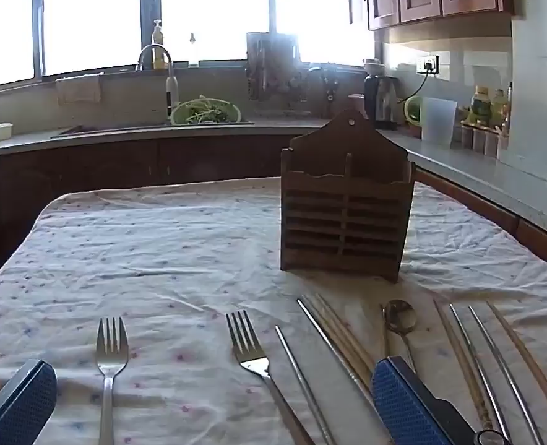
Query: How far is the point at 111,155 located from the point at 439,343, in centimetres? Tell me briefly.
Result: The distance from the point at 111,155 to the point at 439,343 is 130.0 cm.
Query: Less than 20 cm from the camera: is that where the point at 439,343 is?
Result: No
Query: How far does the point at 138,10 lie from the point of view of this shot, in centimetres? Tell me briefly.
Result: The point at 138,10 appears at a camera distance of 178.9 cm.
